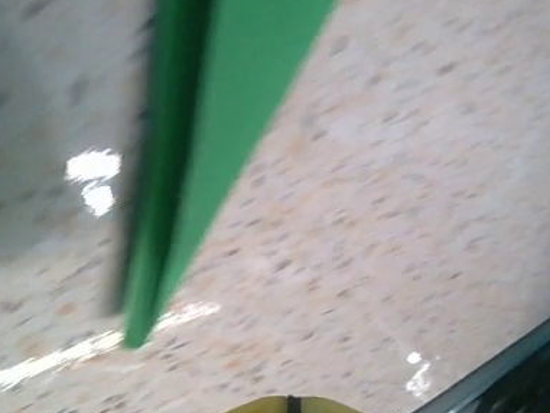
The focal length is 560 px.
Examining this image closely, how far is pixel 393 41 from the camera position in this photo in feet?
0.443

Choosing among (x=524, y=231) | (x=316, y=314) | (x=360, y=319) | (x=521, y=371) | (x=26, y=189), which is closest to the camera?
(x=26, y=189)

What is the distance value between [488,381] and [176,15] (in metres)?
0.370

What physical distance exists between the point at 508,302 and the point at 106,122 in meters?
0.280

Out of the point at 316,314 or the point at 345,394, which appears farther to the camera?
the point at 345,394

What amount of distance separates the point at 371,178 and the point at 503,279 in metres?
0.162

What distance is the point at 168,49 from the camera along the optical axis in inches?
3.83

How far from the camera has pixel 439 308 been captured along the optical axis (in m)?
0.246

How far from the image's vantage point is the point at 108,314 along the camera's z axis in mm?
119

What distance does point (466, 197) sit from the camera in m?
0.207

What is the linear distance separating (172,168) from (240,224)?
0.027 meters

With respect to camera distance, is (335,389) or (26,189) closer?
(26,189)

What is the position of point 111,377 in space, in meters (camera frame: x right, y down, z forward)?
(-0.038, 0.040, 0.129)

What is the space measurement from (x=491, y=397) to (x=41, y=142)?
1.267ft

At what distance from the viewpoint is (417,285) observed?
218 millimetres

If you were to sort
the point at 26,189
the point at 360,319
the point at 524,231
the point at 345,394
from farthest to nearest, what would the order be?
the point at 524,231, the point at 345,394, the point at 360,319, the point at 26,189

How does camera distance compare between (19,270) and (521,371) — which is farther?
(521,371)

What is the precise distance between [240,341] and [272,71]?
0.078m

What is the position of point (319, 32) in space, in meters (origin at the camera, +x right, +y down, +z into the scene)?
(0.009, -0.036, 0.118)

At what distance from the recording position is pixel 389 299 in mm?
206

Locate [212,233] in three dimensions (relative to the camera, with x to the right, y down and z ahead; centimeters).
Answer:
(-1.4, 0.6, 12.7)

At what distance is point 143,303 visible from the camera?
4.87 inches

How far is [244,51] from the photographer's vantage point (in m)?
0.108
